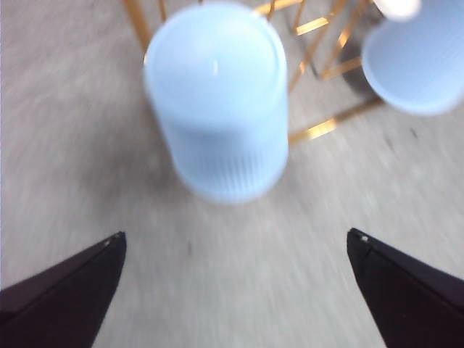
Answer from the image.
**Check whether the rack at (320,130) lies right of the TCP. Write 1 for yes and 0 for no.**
1

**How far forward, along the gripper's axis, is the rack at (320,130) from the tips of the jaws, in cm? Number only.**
16.9

